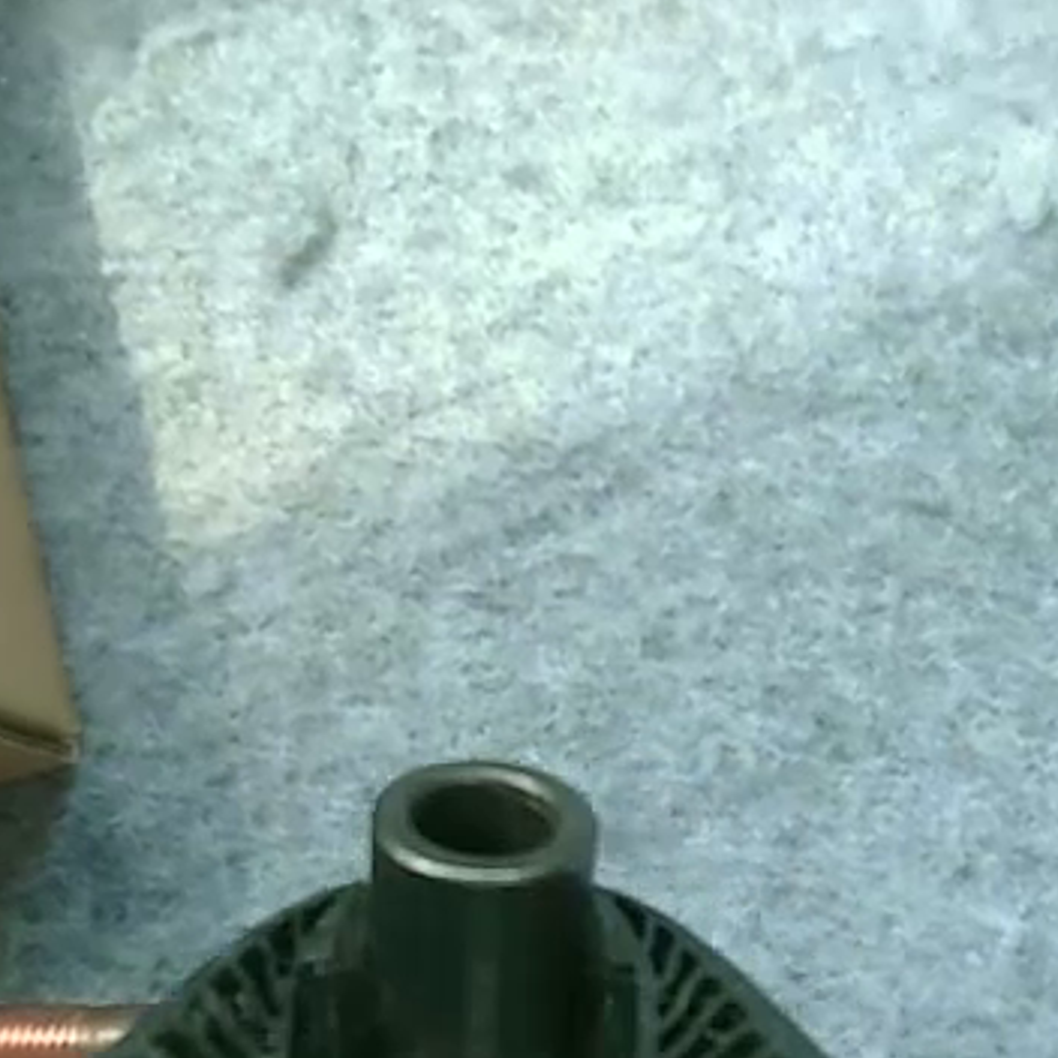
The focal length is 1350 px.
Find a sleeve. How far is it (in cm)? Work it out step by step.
Pixel: (476, 1032)
Edges: (376, 983), (596, 988)
Size in pixels = sqrt((596 - 376)^2 + (988 - 983)^2) = 220 px
Real size: about 1.9 cm
Depth = focal length * real size / size in pixels = 1350 * 1.9 / 220 = 11.7 cm
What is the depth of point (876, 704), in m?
0.17
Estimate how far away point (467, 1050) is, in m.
0.11
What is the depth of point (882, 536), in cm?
17.7
